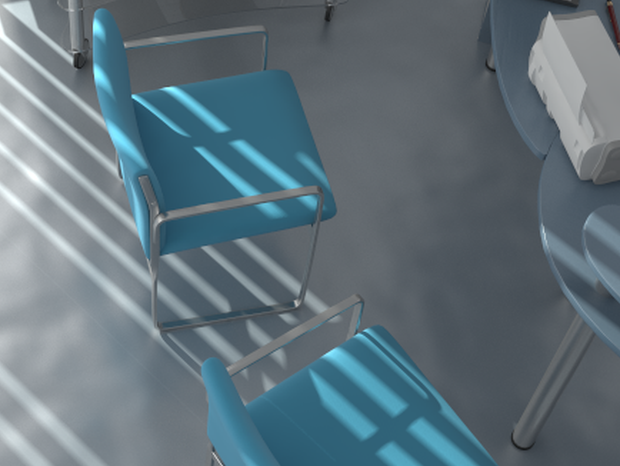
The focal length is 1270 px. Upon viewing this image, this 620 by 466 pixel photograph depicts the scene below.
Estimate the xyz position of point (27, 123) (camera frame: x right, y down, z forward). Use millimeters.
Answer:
(-807, -315, 3655)

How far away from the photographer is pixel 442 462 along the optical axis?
2770 mm

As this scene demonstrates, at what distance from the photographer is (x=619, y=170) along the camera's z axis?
274 cm

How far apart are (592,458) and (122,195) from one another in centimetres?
145

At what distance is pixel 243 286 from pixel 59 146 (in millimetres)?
687

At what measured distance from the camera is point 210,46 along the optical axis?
12.8 feet

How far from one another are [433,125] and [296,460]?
1.39m

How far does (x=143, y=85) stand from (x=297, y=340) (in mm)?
956

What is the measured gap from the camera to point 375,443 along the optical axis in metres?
2.78

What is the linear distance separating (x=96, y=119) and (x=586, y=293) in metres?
1.66

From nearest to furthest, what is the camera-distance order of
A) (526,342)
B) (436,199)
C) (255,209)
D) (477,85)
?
(255,209) < (526,342) < (436,199) < (477,85)

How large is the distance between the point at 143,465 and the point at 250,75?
1.02 meters

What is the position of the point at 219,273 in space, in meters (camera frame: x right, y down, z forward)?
(-0.24, 0.11, 3.44)

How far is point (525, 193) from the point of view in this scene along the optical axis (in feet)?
12.1

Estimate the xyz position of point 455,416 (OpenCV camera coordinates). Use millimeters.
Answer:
(325, 409, 2853)

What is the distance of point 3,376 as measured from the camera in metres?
3.22

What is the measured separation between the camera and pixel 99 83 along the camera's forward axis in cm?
288

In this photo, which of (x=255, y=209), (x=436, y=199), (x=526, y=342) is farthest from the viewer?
(x=436, y=199)

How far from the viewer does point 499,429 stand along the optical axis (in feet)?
10.7

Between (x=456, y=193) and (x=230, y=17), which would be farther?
(x=230, y=17)

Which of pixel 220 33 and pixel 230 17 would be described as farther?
pixel 230 17

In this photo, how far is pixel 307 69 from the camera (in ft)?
12.7

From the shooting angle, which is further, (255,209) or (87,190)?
(87,190)
